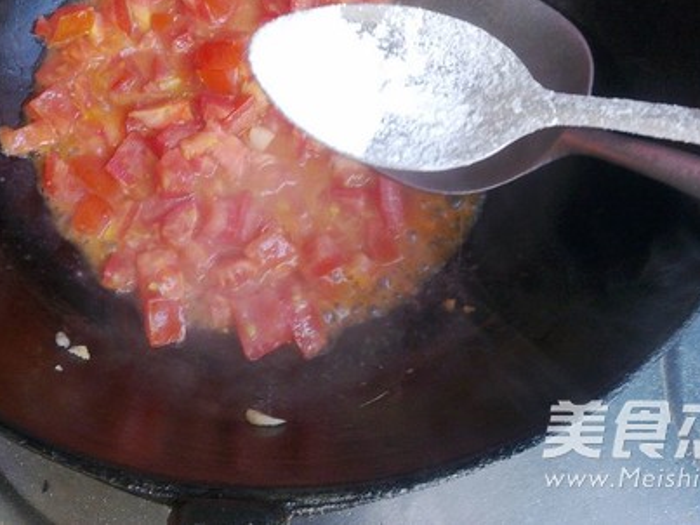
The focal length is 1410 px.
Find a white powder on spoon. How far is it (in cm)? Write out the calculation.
Location: (377, 82)
Edge pixels: (250, 51), (476, 106)
Size in the image = sqrt((476 - 250)^2 + (106 - 51)^2) = 233 px
True size ≈ 4.8 cm
Depth = focal length * true size / size in the image = 1410 * 4.8 / 233 = 29.0 cm
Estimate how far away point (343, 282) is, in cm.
31.1
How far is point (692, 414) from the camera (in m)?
0.313
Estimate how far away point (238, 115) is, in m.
0.316
